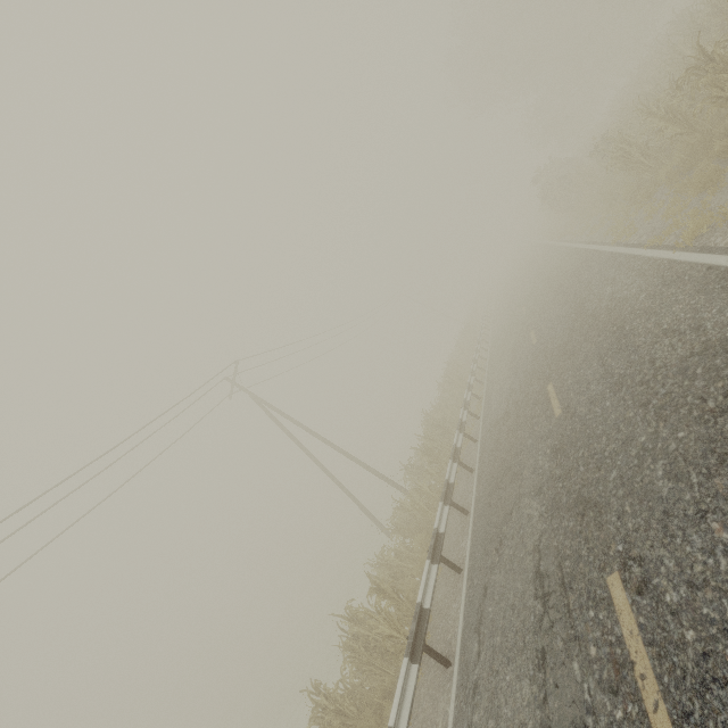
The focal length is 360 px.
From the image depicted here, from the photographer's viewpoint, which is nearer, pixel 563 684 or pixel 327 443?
pixel 563 684

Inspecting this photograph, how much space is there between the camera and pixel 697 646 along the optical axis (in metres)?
2.87

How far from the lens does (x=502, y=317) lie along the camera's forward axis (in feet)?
83.5

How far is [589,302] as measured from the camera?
398 inches

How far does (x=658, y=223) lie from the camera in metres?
9.43

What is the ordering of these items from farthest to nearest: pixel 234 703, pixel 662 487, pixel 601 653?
pixel 234 703 > pixel 662 487 > pixel 601 653

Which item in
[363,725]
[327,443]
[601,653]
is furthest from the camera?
[327,443]

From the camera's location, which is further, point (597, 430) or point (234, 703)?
point (234, 703)

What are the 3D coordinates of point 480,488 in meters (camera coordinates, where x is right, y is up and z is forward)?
(3.18, -3.40, 9.94)

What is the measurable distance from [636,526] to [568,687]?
1829 mm

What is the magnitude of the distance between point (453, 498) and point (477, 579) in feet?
18.0

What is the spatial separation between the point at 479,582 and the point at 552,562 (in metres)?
2.32

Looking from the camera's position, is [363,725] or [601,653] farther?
[363,725]

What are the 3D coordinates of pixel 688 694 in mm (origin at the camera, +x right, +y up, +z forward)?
(2450, -2493, 2746)

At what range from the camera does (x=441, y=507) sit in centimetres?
953

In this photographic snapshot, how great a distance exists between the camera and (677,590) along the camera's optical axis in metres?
3.27

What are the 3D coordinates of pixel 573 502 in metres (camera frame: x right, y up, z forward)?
(3.14, -2.07, 5.45)

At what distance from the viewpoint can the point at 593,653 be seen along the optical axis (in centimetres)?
370

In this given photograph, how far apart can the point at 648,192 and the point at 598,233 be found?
3.43m

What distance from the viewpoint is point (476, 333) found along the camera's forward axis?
32875 mm
